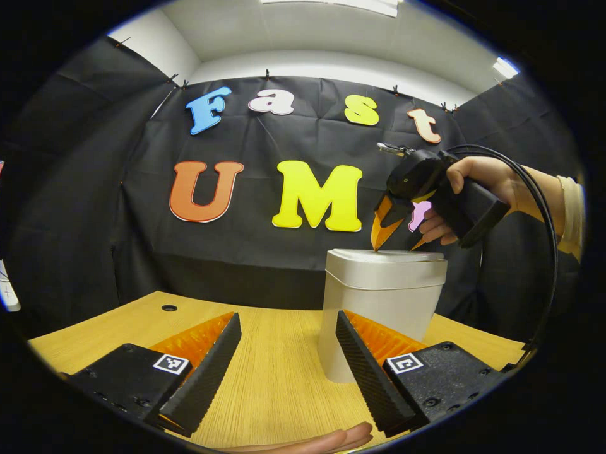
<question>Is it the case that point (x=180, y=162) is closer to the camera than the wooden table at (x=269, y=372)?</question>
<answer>no</answer>
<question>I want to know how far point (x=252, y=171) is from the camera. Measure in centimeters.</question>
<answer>From the lens, point (x=252, y=171) is about 65.8 cm away.</answer>
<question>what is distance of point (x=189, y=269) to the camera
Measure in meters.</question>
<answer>Relative to the camera, point (x=189, y=269) sits at a depth of 0.584 m.</answer>
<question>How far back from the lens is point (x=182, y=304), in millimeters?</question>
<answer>The distance from the camera to point (x=182, y=304) is 527 mm.</answer>
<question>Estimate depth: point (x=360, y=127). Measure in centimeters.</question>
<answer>Point (x=360, y=127) is at a depth of 75.4 cm.</answer>
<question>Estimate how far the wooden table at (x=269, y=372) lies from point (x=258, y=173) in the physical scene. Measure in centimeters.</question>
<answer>The segment joining point (x=258, y=173) and the wooden table at (x=269, y=372) has a length of 65.1 cm.</answer>
